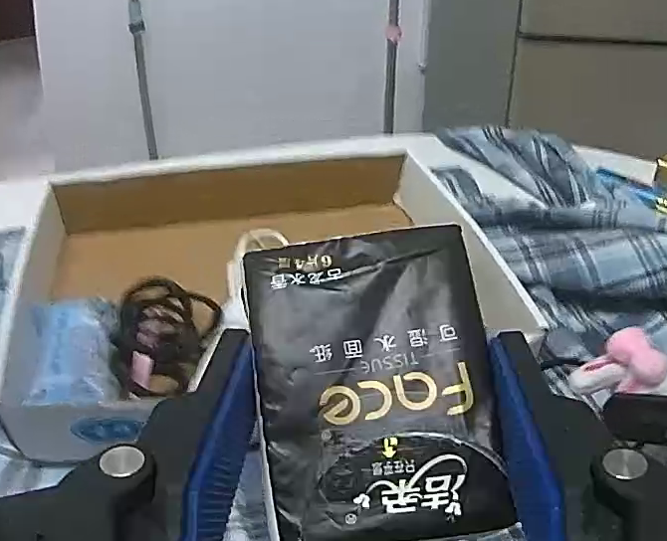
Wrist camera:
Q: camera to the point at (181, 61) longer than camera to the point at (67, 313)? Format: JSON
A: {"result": true}
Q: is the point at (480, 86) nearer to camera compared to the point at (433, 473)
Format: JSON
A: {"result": false}
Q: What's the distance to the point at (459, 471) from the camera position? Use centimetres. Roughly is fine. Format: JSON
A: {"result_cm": 11}
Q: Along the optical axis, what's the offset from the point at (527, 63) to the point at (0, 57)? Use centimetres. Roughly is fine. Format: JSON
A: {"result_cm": 240}
